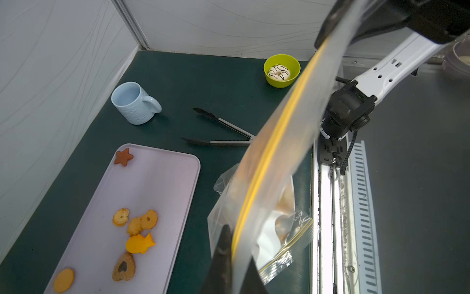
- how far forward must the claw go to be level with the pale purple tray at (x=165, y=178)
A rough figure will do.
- ~0.30 m
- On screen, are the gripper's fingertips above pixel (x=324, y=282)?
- yes
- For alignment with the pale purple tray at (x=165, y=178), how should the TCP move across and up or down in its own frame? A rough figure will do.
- left 0.18 m, down 0.20 m
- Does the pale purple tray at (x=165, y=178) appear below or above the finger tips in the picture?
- above
